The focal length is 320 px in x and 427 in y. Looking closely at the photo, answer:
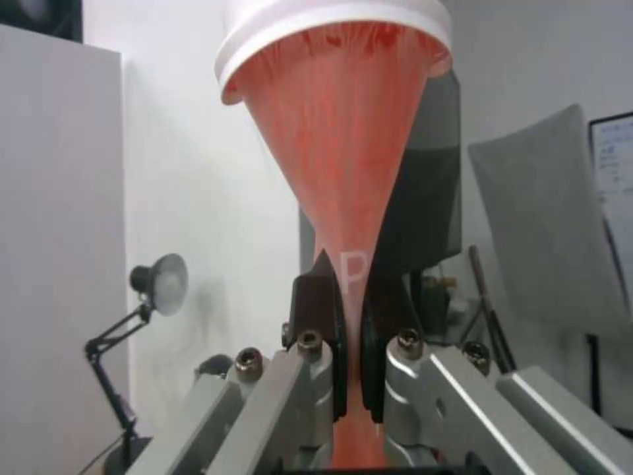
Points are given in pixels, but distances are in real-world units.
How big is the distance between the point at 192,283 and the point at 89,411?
620 millimetres

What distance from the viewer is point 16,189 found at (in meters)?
1.08

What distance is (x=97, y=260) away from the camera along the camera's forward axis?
1229mm

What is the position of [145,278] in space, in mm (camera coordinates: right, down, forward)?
(-439, 75, 815)

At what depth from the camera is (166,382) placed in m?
1.15

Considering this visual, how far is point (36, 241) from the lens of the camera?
111.5 centimetres

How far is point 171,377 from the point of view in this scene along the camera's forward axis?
1139 millimetres

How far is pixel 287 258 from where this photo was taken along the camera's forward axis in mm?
831

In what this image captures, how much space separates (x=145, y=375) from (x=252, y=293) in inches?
25.10

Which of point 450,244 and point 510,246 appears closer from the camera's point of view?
point 450,244

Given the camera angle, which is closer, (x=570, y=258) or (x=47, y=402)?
(x=47, y=402)

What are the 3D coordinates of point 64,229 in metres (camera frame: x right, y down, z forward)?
(-0.928, -0.026, 1.166)

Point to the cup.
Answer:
(342,158)

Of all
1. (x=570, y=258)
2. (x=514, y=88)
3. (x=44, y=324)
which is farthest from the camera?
(x=514, y=88)

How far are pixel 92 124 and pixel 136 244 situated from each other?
383 millimetres

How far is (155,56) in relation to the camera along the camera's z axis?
1.14m

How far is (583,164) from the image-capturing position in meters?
1.12

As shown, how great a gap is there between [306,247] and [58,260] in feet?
3.18
